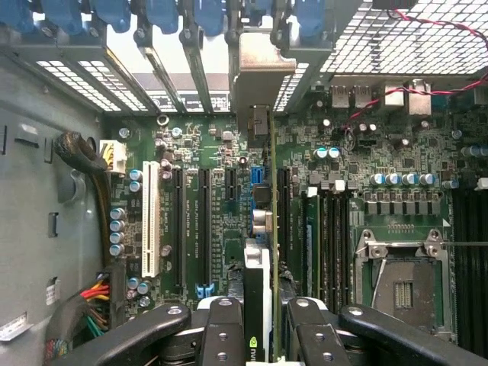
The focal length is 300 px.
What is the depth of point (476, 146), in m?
0.239
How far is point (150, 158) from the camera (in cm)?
23.8
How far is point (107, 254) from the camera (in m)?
0.229
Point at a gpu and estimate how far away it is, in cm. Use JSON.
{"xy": [258, 297], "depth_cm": 12.1}
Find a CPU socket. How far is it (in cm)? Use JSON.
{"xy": [401, 286], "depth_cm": 23.6}
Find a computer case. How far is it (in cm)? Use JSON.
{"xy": [46, 153], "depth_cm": 16.9}
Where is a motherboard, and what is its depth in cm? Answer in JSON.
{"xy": [221, 130], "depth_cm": 23.9}
